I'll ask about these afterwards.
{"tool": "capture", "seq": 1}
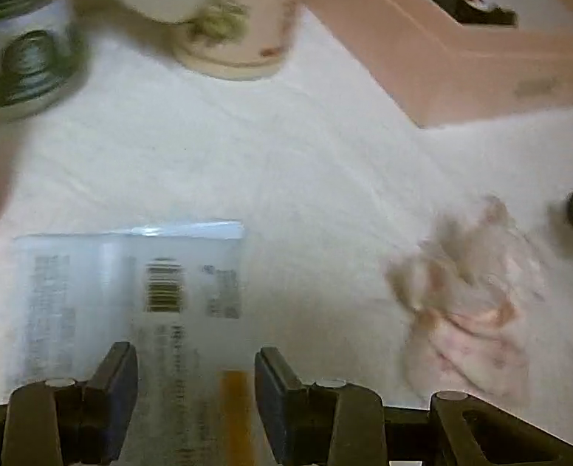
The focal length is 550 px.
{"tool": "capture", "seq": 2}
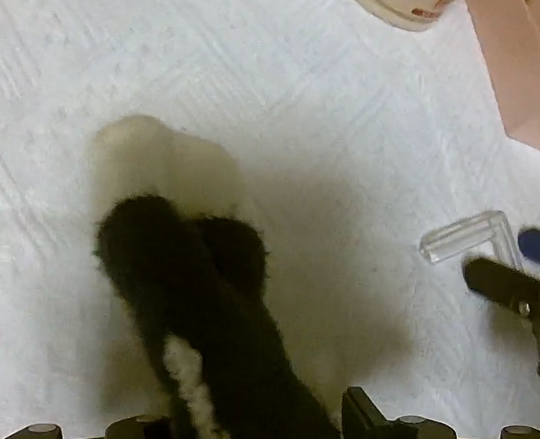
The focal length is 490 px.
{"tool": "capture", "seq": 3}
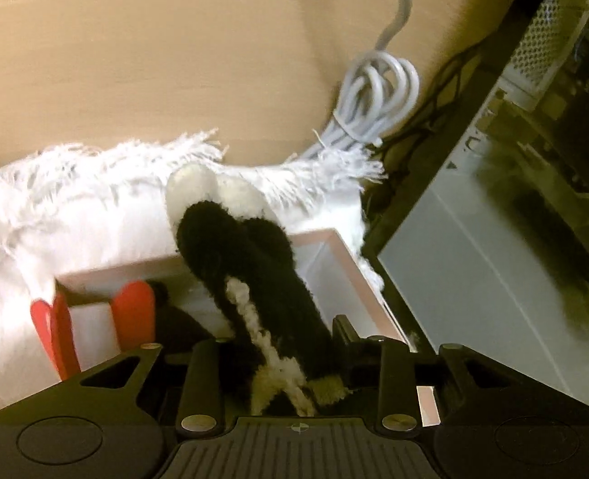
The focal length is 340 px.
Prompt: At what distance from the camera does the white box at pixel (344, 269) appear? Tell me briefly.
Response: Roughly 246mm.

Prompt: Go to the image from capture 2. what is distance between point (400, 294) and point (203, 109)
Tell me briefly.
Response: About 117mm apart.

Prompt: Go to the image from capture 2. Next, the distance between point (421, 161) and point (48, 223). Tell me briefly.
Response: Straight line: 179mm.

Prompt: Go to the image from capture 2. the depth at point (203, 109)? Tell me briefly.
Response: Close to 212mm.

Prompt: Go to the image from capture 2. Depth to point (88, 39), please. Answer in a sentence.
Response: Point (88, 39) sits about 208mm away.

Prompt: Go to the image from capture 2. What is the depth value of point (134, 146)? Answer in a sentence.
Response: It's roughly 189mm from the lens.

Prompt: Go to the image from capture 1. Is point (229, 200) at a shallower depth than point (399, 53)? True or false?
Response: true

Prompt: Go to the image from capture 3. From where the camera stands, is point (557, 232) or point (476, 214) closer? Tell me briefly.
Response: Should be point (557, 232).

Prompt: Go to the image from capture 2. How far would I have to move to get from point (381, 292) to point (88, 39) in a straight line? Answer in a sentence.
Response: I get 175mm.

